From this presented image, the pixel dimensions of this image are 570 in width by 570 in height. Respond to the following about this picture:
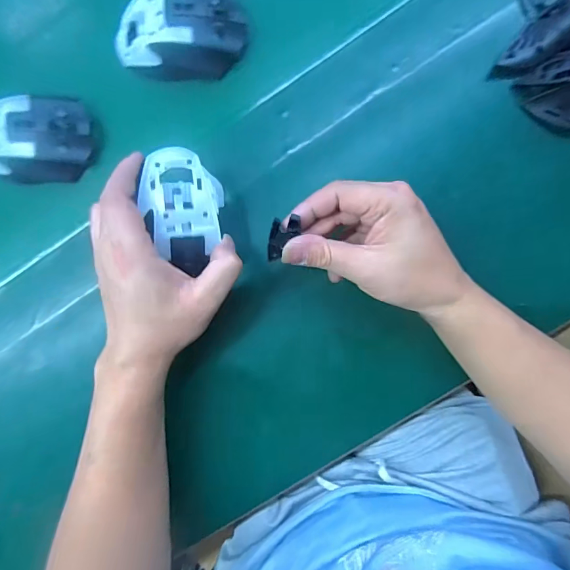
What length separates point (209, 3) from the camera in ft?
1.120

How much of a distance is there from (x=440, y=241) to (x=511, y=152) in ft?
0.428

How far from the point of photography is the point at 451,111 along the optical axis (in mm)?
344

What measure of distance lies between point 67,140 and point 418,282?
12.69 inches

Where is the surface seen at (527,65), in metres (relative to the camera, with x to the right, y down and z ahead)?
(0.197, -0.177, 0.326)

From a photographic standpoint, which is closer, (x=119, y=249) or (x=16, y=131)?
(x=119, y=249)

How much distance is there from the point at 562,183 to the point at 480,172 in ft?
0.229

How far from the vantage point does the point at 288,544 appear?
40.9cm

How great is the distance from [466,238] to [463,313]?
0.090m

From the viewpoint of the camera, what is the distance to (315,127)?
0.354m

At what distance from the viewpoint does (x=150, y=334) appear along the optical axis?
291 mm

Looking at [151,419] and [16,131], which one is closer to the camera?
[151,419]

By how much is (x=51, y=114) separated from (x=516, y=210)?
0.413 m

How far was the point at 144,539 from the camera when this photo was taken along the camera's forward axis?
311 mm

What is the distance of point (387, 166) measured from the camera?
0.353 m

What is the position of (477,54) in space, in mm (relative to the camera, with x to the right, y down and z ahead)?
(161, -193, 338)

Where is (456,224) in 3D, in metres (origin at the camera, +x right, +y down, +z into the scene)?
(0.149, -0.052, 0.348)

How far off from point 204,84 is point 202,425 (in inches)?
11.95

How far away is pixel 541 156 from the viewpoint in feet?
1.122

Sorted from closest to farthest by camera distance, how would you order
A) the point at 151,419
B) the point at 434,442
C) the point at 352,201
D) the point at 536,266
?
the point at 352,201
the point at 151,419
the point at 536,266
the point at 434,442

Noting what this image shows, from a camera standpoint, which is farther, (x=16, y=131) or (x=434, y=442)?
(x=434, y=442)

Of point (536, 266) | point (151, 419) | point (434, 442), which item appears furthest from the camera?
point (434, 442)

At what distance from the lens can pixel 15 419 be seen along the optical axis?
38.8 cm
